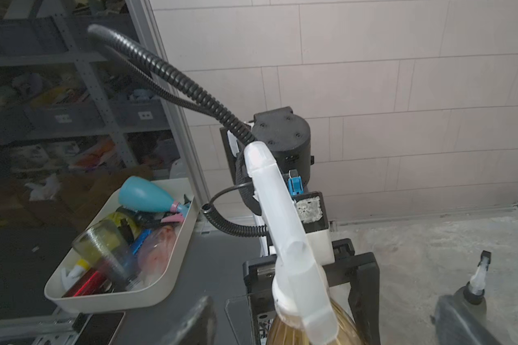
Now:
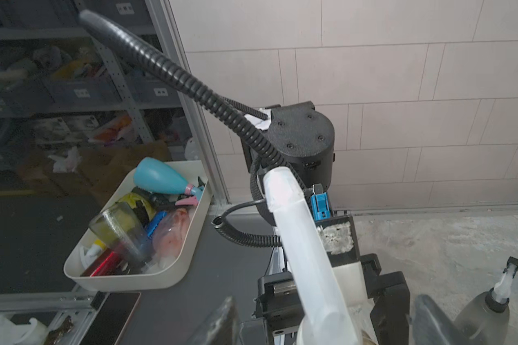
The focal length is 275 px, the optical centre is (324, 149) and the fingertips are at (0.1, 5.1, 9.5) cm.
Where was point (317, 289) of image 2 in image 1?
[286, 225]
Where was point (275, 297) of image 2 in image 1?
[259, 280]
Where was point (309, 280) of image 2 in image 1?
[278, 220]
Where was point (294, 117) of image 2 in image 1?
[274, 120]
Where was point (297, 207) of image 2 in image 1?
[270, 169]
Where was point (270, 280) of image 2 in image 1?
[254, 263]
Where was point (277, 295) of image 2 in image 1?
[260, 277]
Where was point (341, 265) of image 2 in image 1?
[312, 232]
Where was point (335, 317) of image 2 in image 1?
[298, 245]
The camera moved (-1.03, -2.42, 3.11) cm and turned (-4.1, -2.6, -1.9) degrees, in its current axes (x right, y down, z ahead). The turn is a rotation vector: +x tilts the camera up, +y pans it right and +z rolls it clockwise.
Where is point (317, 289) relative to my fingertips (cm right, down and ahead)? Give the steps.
Same point in image 1: (286, 225)
Lens distortion: small
Corrected for the turn = (286, 225) rotated by (4.1, 2.6, 1.9) degrees = (297, 203)
Disparity in y = 203 - 289 = -86 px
Pixels from centre = 203 - 149 = 54 px
Depth = (focal length * move down - pixels from centre * move ahead) / disparity = (275 * (-2.42) - 54 * 3.11) / (-86) = (-665.5 - 167.94) / (-86) = -833.44 / (-86) = 9.7 cm
Right of the camera: about -0.2 cm
Down from the camera: about 4.6 cm
From the fingertips = (right, down, depth) - fingertips = (-0.2, 4.6, 9.7) - (0.1, 5.1, 9.5) = (-0.3, -0.5, 0.2) cm
Is that point where the fingertips would close? yes
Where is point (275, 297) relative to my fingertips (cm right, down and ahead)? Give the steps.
Same point in image 1: (259, 280)
Lens distortion: small
Corrected for the turn = (259, 280) rotated by (4.1, 2.6, 1.9) degrees = (270, 254)
Disparity in y = 254 - 297 = -43 px
Pixels from centre = 254 - 149 = 105 px
Depth = (focal length * move down - pixels from centre * move ahead) / disparity = (275 * (-2.42) - 105 * 3.11) / (-43) = (-665.5 - 326.55) / (-43) = -992.05 / (-43) = 23.1 cm
Right of the camera: about -4.1 cm
Down from the camera: about 11.5 cm
From the fingertips = (right, down, depth) - fingertips = (-4.1, 11.5, 23.1) - (0.1, 5.1, 9.5) = (-4.2, 6.4, 13.6) cm
Is that point where the fingertips would close? no
